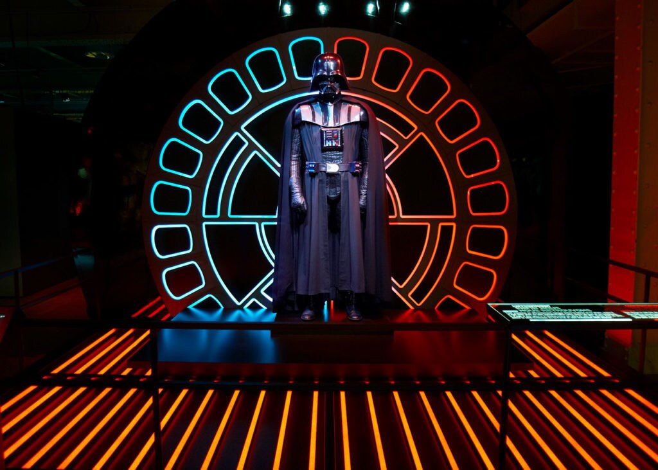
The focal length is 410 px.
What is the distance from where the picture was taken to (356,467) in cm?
211

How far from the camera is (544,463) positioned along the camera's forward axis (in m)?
2.16

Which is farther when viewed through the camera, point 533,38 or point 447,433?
point 533,38

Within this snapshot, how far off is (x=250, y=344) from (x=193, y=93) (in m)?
2.57

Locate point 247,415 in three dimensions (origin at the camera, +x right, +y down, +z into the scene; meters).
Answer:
(-0.51, 1.12, 2.55)

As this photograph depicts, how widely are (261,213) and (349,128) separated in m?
1.45

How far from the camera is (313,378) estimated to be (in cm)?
297

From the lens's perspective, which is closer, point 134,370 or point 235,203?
point 134,370

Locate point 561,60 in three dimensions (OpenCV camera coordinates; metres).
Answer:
(3.31, -2.47, 5.85)

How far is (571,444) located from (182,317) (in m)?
3.13

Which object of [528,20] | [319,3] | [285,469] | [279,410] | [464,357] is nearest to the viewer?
[285,469]

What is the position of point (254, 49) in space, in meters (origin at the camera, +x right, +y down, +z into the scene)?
(-0.73, -1.84, 4.07)

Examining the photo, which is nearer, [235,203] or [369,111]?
[369,111]

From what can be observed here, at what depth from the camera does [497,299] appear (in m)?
4.23

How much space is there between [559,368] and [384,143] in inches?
99.4

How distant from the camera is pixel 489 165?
415cm

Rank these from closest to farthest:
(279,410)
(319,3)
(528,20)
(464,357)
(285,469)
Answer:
(285,469) → (279,410) → (464,357) → (319,3) → (528,20)

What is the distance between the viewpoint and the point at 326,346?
3199 millimetres

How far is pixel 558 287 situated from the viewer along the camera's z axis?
161 inches

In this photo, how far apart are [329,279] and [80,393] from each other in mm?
1931

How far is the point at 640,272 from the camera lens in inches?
129

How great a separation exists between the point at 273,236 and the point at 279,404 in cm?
198

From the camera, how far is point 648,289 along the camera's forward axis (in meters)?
3.19
